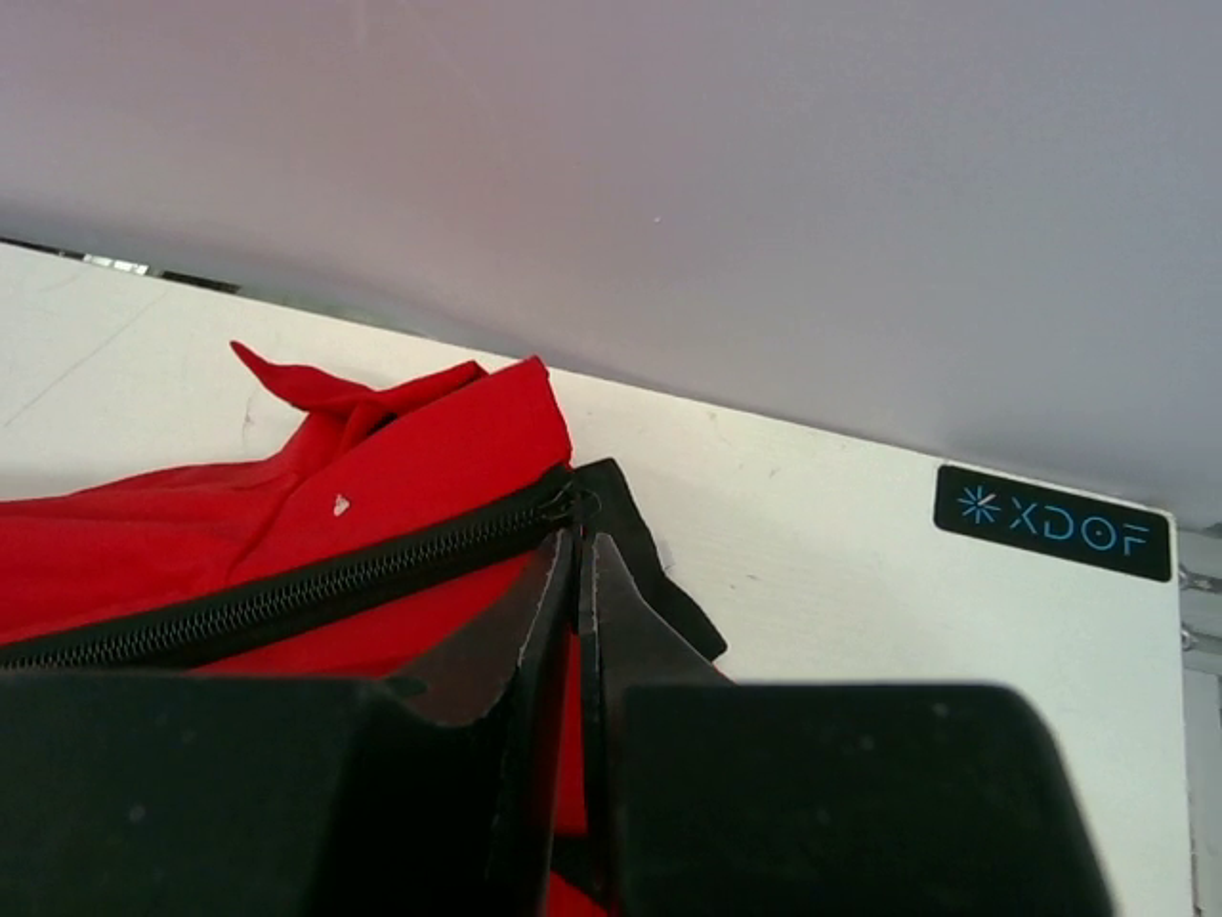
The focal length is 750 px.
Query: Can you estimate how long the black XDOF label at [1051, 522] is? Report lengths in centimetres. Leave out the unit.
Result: 11.4
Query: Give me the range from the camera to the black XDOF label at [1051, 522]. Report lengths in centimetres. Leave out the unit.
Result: 35.7
